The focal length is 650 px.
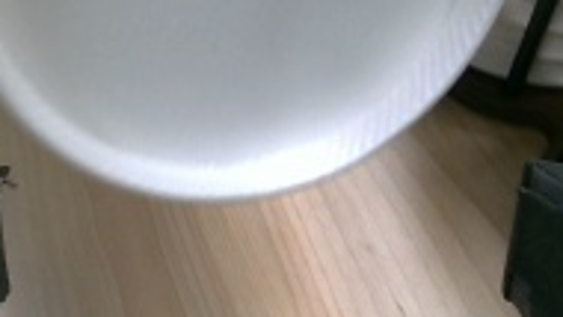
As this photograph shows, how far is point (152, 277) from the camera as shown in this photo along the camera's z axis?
236mm

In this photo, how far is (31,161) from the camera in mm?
269

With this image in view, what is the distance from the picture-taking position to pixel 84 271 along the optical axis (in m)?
0.24

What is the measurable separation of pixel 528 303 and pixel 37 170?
8.69 inches

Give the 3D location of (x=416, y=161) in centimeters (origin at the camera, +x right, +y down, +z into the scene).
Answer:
(5.2, 0.1, 26.0)

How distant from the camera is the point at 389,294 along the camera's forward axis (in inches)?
9.02

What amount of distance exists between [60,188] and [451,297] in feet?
0.52

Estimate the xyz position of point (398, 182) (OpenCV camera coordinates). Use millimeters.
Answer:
(44, 9, 255)

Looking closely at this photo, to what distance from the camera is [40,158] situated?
0.885 feet

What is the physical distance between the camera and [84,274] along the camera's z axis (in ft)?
0.78

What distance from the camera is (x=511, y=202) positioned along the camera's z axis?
247 millimetres

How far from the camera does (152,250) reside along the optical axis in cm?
24.2

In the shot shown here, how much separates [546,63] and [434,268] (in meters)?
0.09

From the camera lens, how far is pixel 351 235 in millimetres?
243

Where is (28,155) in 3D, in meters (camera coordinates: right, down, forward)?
(-0.111, -0.001, 0.271)
